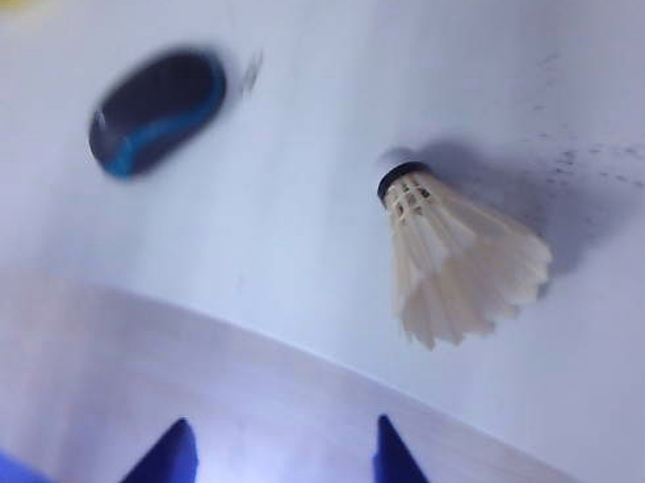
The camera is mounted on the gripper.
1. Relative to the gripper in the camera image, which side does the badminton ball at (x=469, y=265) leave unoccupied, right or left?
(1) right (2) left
(2)
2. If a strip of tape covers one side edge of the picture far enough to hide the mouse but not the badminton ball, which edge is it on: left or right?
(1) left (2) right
(1)
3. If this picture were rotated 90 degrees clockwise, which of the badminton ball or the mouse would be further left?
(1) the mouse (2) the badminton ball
(2)
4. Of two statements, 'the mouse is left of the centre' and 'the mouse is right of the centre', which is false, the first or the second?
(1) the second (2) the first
(1)
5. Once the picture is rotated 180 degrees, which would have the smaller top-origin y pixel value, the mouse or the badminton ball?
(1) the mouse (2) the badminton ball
(2)
